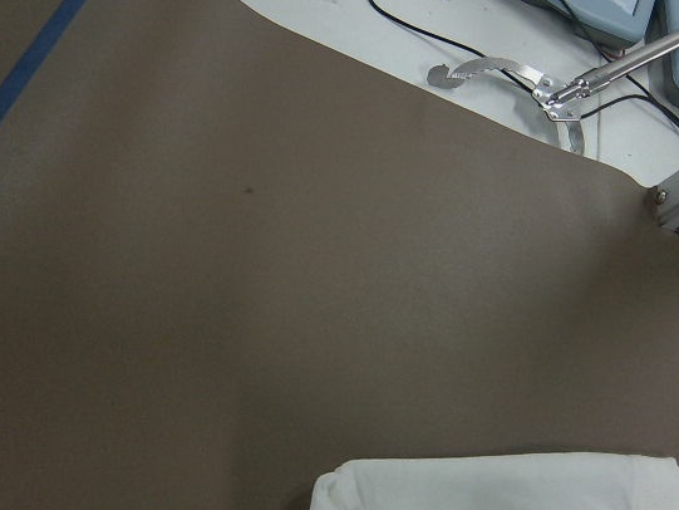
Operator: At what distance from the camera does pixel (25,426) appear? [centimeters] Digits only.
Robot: 22.1
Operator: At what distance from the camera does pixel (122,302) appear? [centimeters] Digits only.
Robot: 25.3
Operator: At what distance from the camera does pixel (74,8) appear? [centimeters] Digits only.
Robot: 31.2
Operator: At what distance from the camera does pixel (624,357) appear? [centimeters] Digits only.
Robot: 32.4
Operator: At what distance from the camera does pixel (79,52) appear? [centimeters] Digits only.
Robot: 30.1
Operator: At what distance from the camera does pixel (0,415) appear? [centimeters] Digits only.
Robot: 22.0
